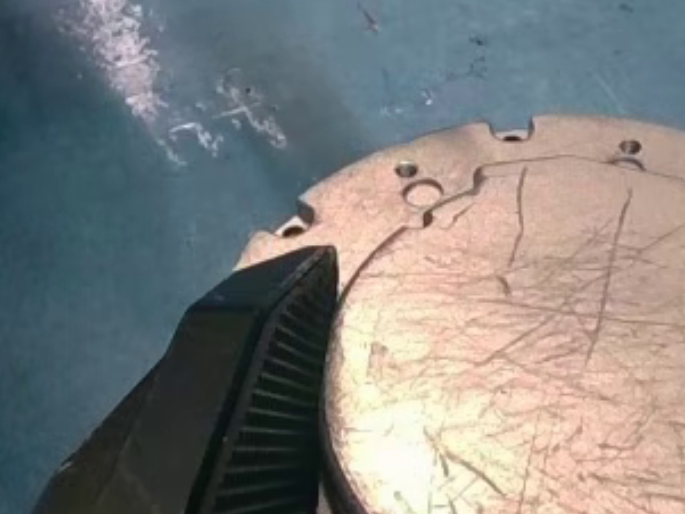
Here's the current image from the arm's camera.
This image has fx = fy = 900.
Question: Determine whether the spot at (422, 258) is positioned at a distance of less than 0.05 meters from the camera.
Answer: No

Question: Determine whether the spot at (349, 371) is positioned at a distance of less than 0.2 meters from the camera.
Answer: Yes

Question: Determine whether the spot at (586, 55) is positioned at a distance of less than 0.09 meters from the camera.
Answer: No

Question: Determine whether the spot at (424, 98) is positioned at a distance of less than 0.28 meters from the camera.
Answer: Yes

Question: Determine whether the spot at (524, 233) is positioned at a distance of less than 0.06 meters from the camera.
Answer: No

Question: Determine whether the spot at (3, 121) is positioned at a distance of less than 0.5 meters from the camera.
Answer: Yes

